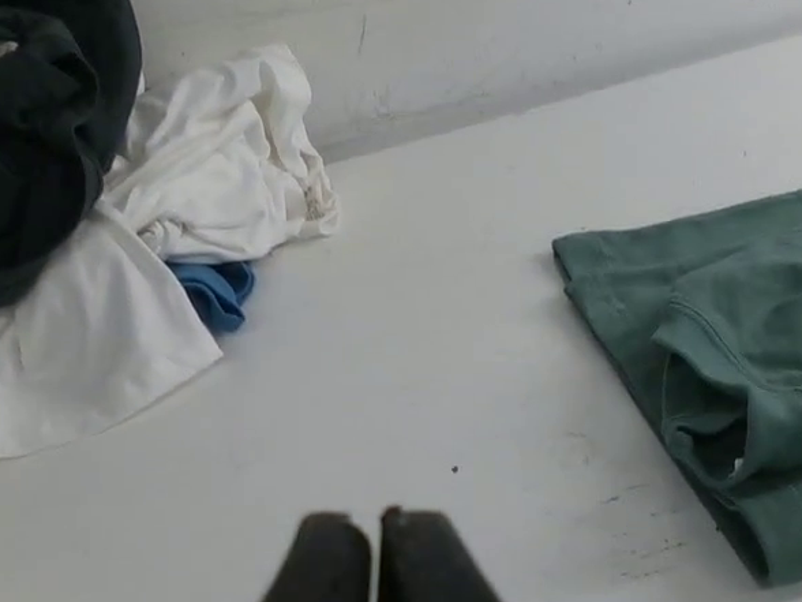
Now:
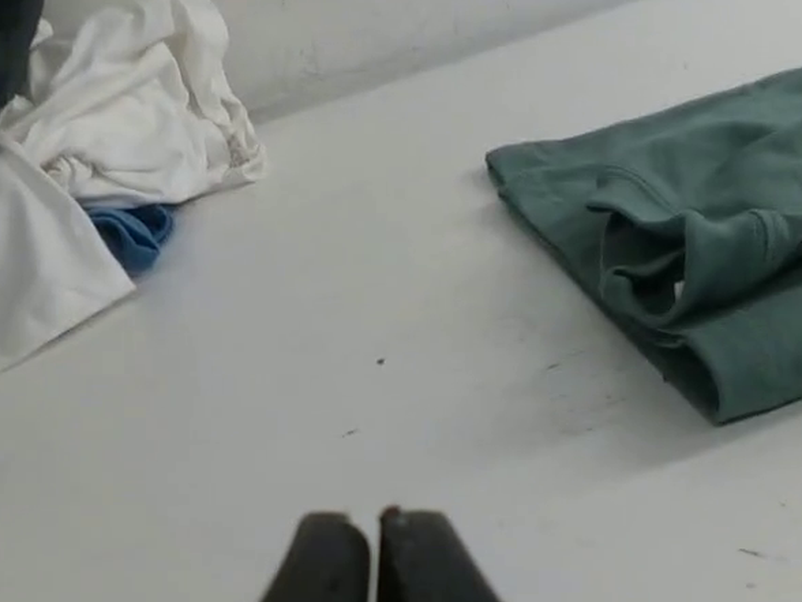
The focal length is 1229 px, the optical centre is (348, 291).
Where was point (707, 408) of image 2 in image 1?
[756, 572]
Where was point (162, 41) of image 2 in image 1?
[249, 100]
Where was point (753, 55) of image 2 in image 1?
out of view
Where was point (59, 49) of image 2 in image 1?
[154, 109]
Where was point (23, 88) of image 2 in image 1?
[122, 147]
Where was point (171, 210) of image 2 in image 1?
[252, 265]
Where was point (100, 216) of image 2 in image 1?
[190, 281]
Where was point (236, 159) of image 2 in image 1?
[312, 212]
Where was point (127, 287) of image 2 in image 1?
[215, 354]
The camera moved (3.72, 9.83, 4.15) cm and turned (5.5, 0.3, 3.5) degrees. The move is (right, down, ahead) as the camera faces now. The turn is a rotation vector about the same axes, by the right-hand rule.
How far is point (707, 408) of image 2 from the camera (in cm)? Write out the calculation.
Same point in image 1: (756, 572)
Lens distortion: small
Without the rotation = (756, 572) rotated by (-5.5, -0.3, -3.5) degrees = (780, 672)
Shift in y = 672 - 408 = 264 px
Pixels from centre = 672 - 291 = 381 px
Depth = (focal length * move down - pixels from centre * move ahead) / shift = (1229 * 9.83 - 381 * 4.15) / 264 = (12081.07 - 1581.15) / 264 = 10499.92 / 264 = 39.8 cm
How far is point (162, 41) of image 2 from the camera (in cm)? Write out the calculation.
Same point in image 1: (249, 100)
Lens distortion: small
Without the rotation = (249, 100) rotated by (-5.5, -0.3, -3.5) degrees = (236, 226)
Shift in y = 226 - 41 = 185 px
Pixels from centre = 226 - 291 = -65 px
Depth = (focal length * move down - pixels from centre * move ahead) / shift = (1229 * 9.83 - (-65) * 4.15) / 185 = (12081.07 - (-269.75)) / 185 = 12350.82 / 185 = 66.8 cm
